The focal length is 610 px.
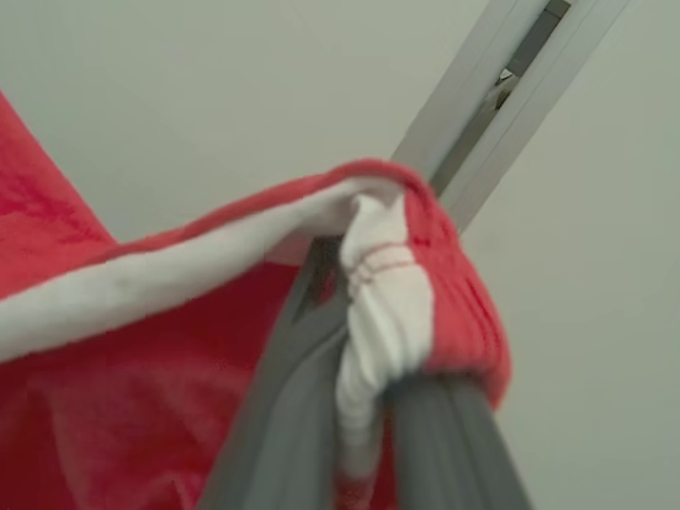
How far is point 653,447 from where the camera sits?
18.18 inches

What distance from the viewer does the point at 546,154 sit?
1.431 ft

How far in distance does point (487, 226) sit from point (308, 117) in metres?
0.16

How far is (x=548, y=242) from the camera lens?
460 millimetres

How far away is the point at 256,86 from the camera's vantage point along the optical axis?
482 mm

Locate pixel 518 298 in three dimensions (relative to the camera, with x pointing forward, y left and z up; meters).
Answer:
(0.480, -0.137, -0.033)

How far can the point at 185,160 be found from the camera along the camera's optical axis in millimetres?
539

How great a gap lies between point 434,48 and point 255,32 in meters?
0.15

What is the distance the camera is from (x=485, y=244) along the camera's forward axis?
0.48m

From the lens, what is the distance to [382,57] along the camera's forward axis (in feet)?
1.41

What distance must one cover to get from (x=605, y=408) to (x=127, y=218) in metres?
0.44

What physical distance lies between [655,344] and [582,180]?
0.425 feet

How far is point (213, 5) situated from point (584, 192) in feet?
1.05

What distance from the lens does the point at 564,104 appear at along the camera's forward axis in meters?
0.41

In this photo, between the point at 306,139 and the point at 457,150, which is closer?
the point at 457,150

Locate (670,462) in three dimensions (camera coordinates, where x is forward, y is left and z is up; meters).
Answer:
(0.459, -0.239, -0.150)

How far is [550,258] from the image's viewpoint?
46.4 cm

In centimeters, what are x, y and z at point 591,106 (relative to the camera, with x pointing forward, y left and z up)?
(40.8, -17.2, 10.1)

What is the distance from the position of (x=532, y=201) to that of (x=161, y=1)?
0.34 meters

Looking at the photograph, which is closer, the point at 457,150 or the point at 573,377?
the point at 457,150
